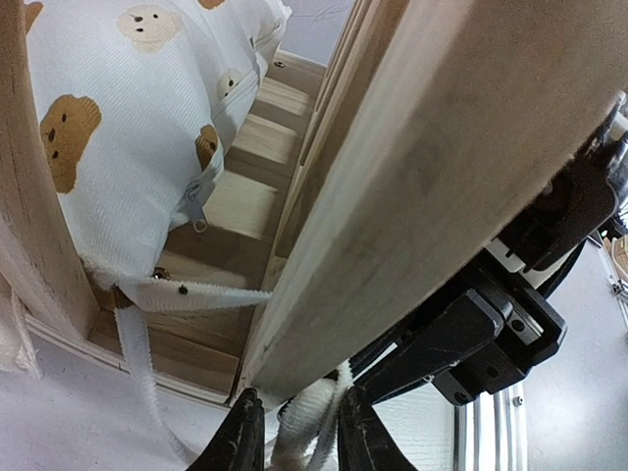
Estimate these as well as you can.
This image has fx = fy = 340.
(1) Estimate the real-world distance between point (101, 132) and point (236, 92). Report lengths in millimetres.
Solution: roughly 125 millimetres
(2) Judge whether point (236, 92) lies more than 100 millimetres away from the camera.
Solution: yep
(3) Estimate the distance between the camera and point (22, 148). Report lengths in millimetres.
Solution: roughly 48 millimetres
(4) From this vantage point, how far off is point (77, 281), in millimetres?
Solution: roughly 88 millimetres
(5) Find the distance between point (22, 148) and point (345, 433). Report lengths in millimetres.
Solution: roughly 99 millimetres
